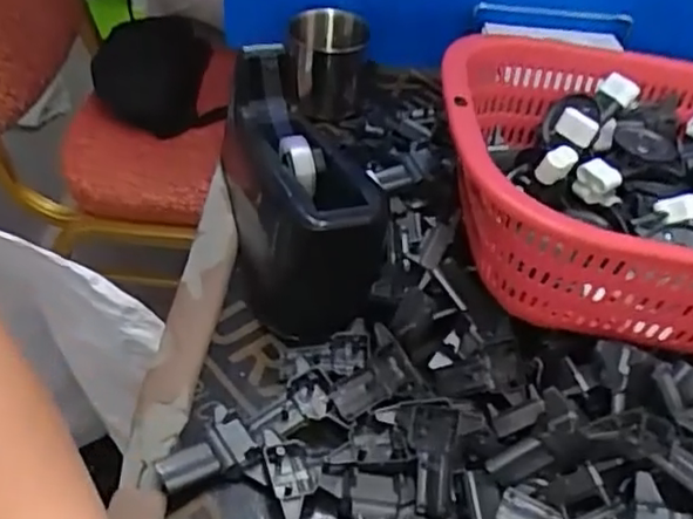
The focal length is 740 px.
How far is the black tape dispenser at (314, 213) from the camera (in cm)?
51.0
